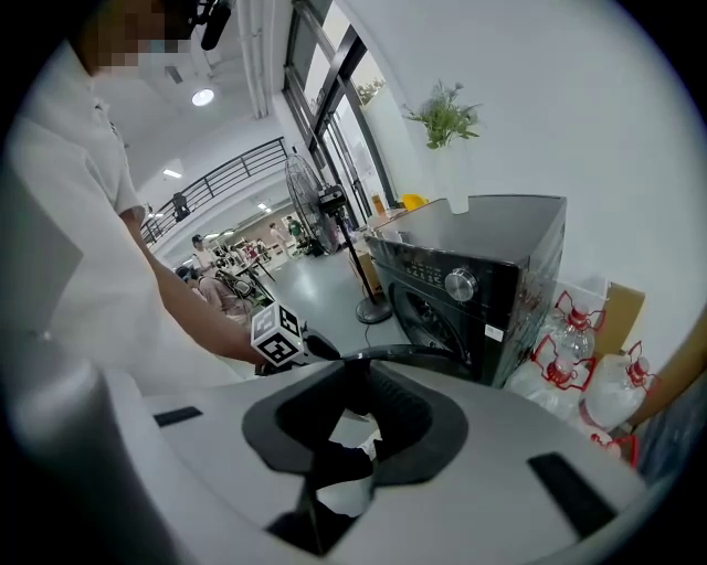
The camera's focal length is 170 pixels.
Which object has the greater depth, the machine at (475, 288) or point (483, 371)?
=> Point (483, 371).
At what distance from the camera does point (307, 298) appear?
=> Approximately 2.35 m.
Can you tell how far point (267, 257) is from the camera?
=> Approximately 4.90 m.
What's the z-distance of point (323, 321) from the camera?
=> Approximately 1.75 m.
